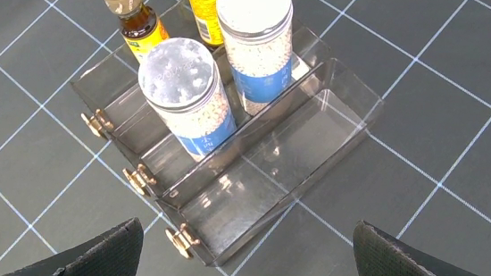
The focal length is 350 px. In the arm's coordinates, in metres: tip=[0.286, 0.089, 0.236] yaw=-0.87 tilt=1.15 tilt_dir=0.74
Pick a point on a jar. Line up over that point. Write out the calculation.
Jar: at (178, 76)
Where the gripper would land: (267, 263)
Gap right in the picture ≈ -0.056 m
Gap up in the picture ≈ 0.121 m
Picture right, in the arm's axes = (cos(yaw), sin(yaw)) = (cos(-0.87), sin(-0.87)) = (0.645, -0.764)
Picture up, in the arm's axes = (-sin(yaw), cos(yaw)) = (0.764, 0.645)
Move = gap right · picture right + gap up · picture up = -0.056 · (0.645, -0.764) + 0.121 · (0.764, 0.645) = (0.056, 0.121) m
Target = tip + move = (0.286, 0.089) + (0.056, 0.121) = (0.342, 0.210) m
Length of the move = √(0.056² + 0.121²) = 0.133 m
Already lined up (within 0.02 m)? 0.133 ≥ 0.02, so no
